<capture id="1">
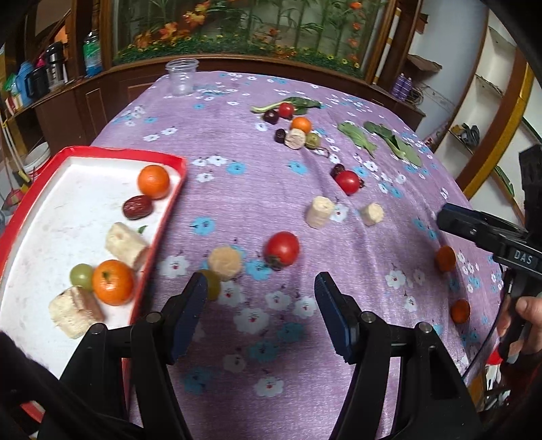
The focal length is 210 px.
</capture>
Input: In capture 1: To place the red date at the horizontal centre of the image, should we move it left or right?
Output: Right
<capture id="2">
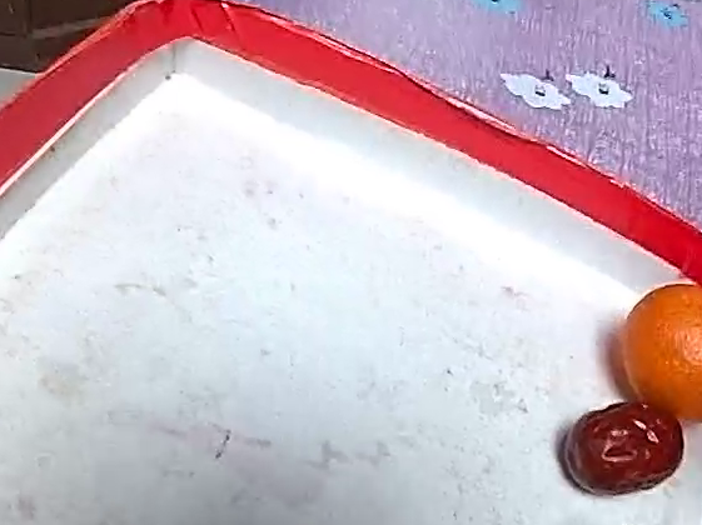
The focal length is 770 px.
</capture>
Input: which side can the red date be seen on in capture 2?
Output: Right
